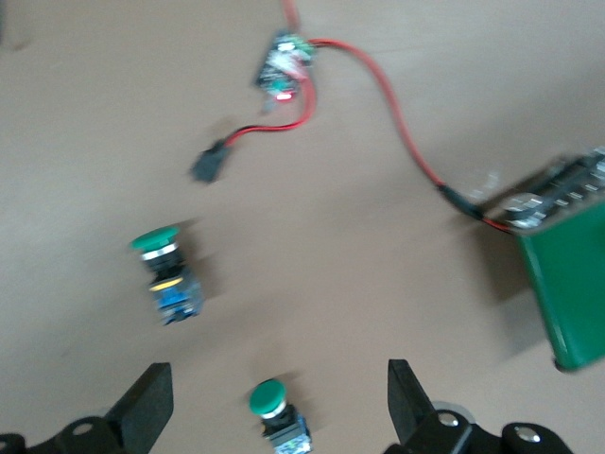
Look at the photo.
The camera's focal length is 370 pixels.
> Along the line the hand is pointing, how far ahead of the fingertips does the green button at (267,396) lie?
Approx. 18.2 cm.
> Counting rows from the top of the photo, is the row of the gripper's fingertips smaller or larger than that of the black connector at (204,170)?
Larger.
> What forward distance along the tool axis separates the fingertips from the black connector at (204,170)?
Approx. 15.6 cm.
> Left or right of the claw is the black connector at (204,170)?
Left.
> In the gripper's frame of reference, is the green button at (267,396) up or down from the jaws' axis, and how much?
11.6 cm down.
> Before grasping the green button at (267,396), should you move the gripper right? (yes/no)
No.
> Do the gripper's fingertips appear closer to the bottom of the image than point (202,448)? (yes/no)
No.
